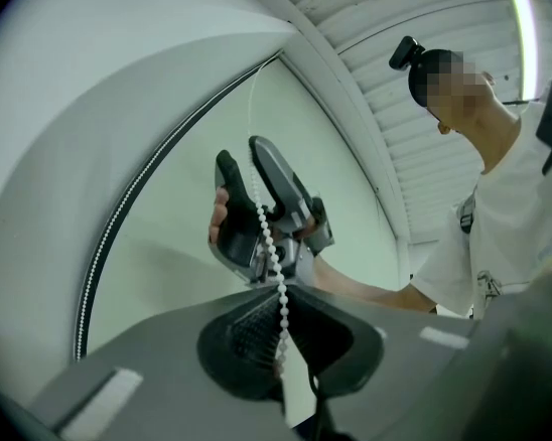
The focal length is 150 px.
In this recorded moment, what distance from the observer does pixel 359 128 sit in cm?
104.5

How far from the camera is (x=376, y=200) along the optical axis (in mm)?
1596

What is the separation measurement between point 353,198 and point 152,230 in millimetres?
1044

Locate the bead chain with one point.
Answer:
[265, 230]

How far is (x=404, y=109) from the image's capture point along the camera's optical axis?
0.920 m

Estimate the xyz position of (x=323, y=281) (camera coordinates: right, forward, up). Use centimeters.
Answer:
(6.9, 20.7, -8.9)

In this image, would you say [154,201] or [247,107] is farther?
[247,107]

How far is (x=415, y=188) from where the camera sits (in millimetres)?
1675

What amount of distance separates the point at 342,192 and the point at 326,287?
0.751 m

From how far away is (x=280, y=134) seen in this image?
517 mm

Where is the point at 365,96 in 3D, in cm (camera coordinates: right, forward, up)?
(76.7, 95.6, 108.4)

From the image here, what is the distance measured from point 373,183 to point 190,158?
1749mm

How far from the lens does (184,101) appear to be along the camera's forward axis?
0.886ft

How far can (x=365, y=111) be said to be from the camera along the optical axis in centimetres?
99.4

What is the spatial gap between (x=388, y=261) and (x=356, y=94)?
1.790 metres

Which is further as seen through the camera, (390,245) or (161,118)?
(390,245)

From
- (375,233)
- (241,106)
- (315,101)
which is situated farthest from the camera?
(375,233)

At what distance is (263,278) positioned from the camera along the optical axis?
153 millimetres
